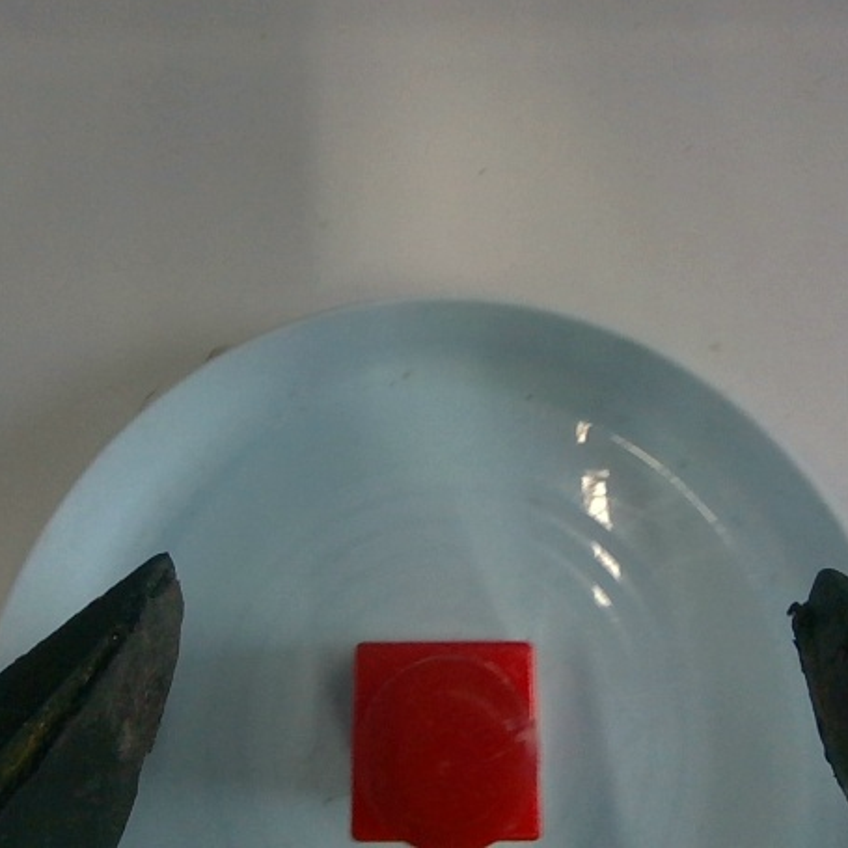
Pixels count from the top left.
1. Relative to the gripper's current aim, how far over and up or down is the red block located at 446,742?
(A) 0.6 centimetres left, 2.4 centimetres up
(B) 0.6 centimetres left, 2.4 centimetres down
B
2. How far should you strafe to line up with the pale-blue plate located at 429,438?
0.9 centimetres left
3. Estimate depth: the pale-blue plate located at 429,438.
(A) 17.9 centimetres
(B) 27.2 centimetres
A
